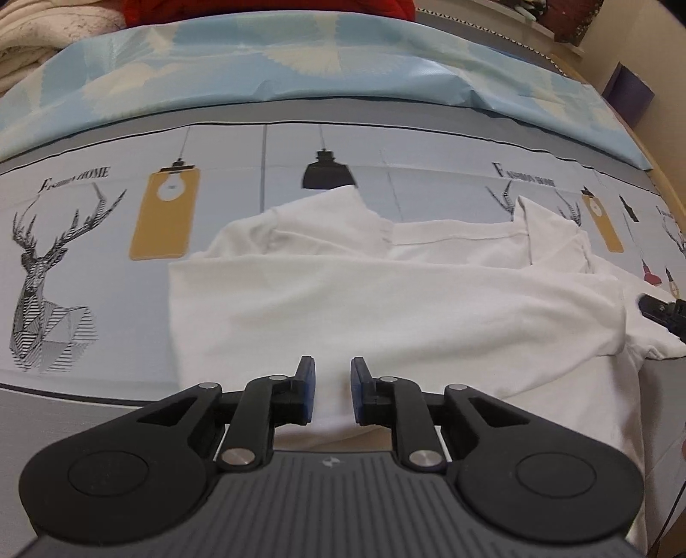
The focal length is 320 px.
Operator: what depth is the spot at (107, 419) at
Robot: Looks like 0.185 metres.
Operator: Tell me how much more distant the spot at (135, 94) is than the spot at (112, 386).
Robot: Approximately 0.135 metres.
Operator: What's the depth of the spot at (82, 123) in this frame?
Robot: Somewhere near 0.307 metres.
